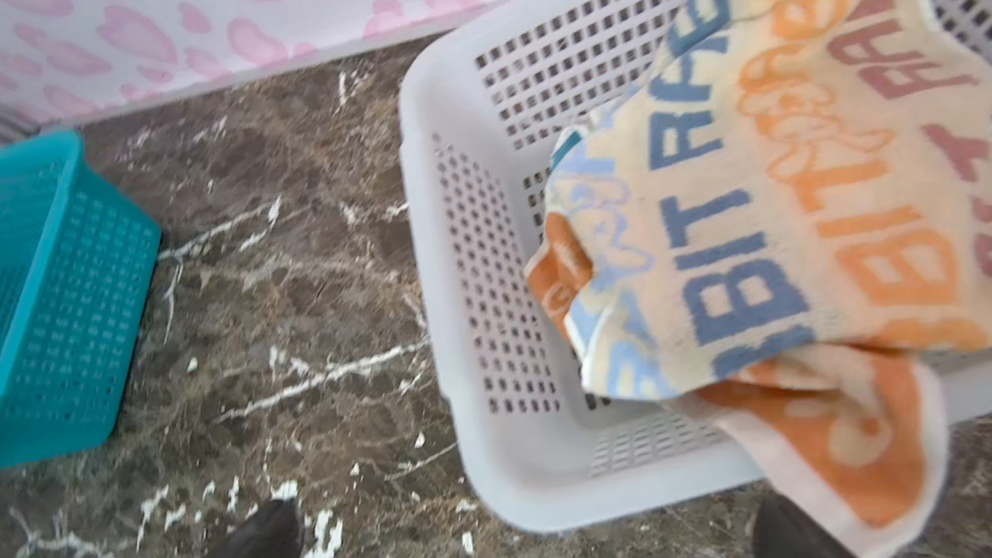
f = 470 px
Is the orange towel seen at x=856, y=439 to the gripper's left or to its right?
right
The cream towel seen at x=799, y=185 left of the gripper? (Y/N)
N
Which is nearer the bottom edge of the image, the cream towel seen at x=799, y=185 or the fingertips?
the fingertips
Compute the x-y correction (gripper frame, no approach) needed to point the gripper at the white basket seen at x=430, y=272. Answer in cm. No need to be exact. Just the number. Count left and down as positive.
[+5, +3]
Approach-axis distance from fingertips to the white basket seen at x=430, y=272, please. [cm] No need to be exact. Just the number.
15
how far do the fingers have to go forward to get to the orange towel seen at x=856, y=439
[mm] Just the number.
56
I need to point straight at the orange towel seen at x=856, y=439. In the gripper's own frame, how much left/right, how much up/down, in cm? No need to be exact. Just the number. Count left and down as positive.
[-12, +4]
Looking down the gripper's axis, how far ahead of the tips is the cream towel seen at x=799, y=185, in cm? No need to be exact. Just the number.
15
